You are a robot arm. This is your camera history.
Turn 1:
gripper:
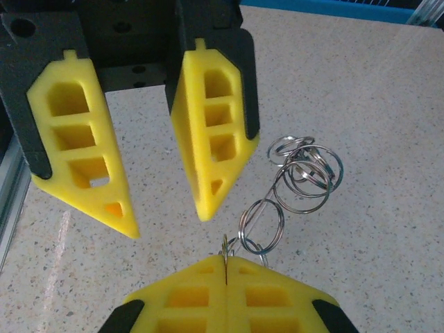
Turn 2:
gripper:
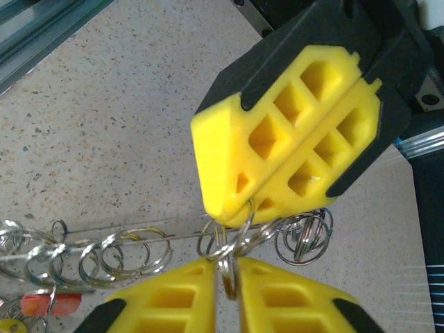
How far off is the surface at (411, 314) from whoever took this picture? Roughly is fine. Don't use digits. four hundred fifty millimetres
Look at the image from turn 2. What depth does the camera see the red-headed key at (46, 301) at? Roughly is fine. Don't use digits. one hundred sixty-one millimetres
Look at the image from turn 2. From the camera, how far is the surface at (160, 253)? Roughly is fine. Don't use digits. two hundred twenty-four millimetres
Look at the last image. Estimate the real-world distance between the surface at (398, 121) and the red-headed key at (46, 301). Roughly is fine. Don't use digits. two hundred three millimetres
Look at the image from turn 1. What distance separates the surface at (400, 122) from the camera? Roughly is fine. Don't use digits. four hundred eleven millimetres
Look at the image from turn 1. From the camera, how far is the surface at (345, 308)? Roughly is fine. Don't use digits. two hundred sixty-six millimetres
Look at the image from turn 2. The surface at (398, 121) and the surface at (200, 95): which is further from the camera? the surface at (200, 95)
